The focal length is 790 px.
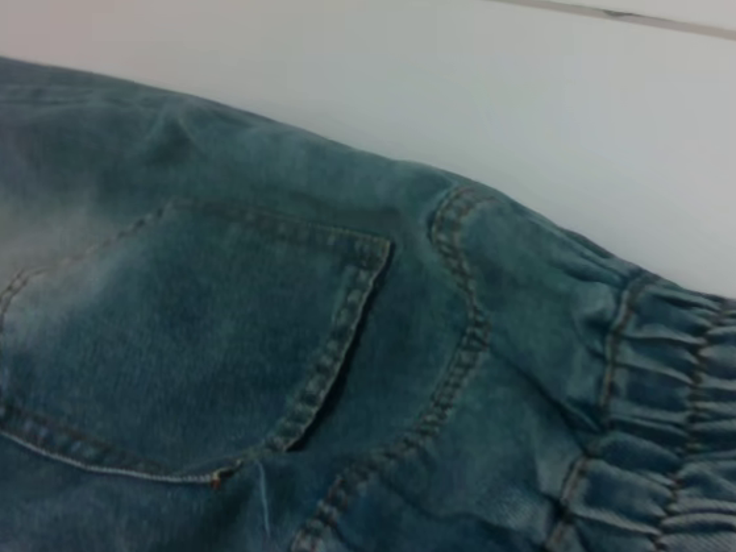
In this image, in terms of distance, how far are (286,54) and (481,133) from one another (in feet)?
0.371

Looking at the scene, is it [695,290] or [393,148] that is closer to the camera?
[695,290]

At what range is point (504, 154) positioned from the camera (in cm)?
31.1

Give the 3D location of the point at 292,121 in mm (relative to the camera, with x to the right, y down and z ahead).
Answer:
(-33, -68, 356)

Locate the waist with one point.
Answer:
(677, 419)

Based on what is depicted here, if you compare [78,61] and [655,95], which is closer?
[655,95]

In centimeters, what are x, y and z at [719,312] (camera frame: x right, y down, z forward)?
(10.6, 1.1, 23.8)

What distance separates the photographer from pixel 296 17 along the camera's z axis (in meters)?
0.391

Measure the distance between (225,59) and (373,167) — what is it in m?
0.134

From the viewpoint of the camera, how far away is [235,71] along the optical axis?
1.264 ft

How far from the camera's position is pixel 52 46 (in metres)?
0.440

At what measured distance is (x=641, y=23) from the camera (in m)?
0.324

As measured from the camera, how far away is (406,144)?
1.082 ft

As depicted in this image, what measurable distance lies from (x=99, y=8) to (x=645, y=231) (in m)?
0.322

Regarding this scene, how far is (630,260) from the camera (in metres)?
0.273

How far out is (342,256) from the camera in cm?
28.9

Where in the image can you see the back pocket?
[190, 340]

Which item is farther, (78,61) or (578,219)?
(78,61)

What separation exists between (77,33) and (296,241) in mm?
225
